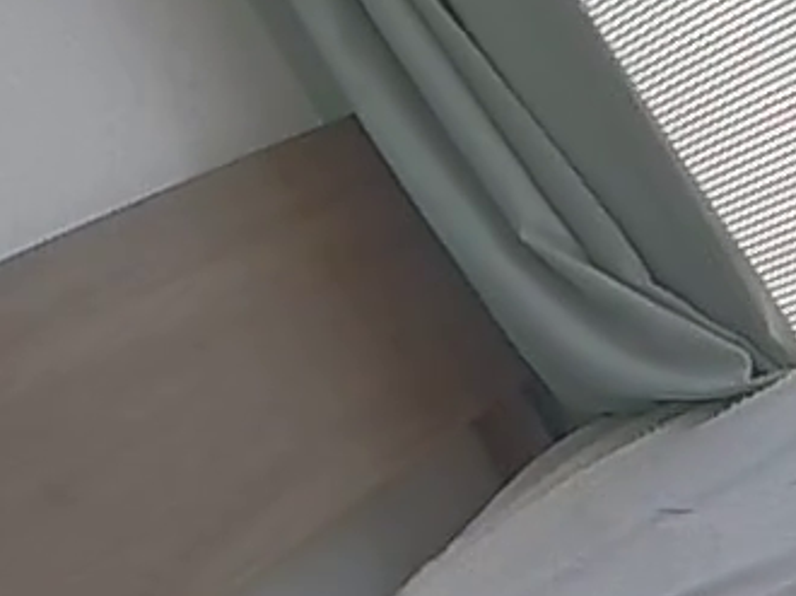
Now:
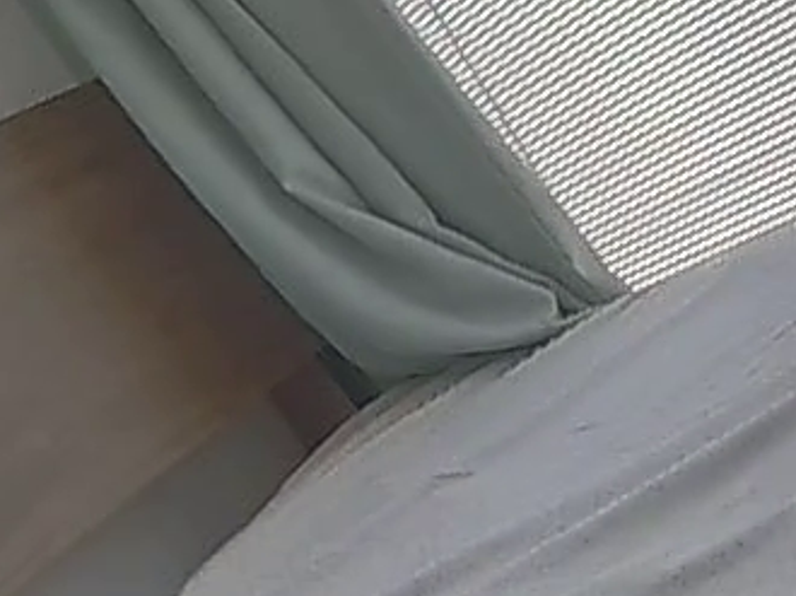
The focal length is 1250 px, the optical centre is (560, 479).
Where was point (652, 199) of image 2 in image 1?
out of view
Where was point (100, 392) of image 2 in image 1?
[335, 401]
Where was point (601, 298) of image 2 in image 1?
[792, 362]
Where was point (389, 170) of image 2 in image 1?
[612, 228]
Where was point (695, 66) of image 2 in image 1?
out of view
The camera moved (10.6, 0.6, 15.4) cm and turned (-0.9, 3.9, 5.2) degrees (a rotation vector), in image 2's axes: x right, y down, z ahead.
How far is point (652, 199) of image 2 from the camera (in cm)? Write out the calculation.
Match in image 1: out of view, so can't triangulate
Estimated depth ~ 120.0 cm
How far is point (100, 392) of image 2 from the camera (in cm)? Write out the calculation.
Match in image 1: (335, 401)
Lens distortion: too large to triangulate
Estimated depth ~ 118.2 cm
